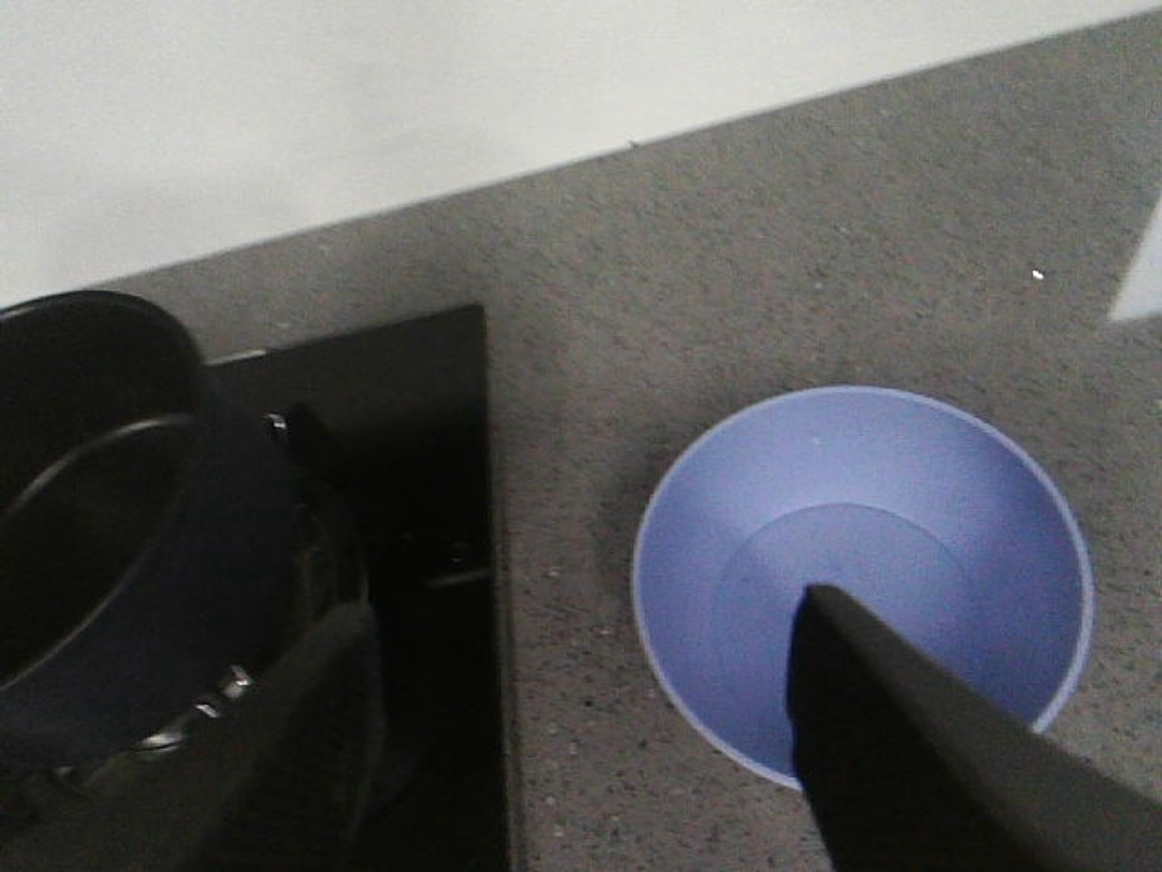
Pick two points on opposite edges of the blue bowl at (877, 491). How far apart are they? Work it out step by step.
Physical span ≈ 14.8 cm
Opposite edges: (640, 625), (1075, 524)
Span in the image = √((1075 − 640)² + (625 − 524)²) = 447 px
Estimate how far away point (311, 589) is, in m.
0.412
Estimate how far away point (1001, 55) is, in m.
0.513
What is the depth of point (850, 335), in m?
0.432
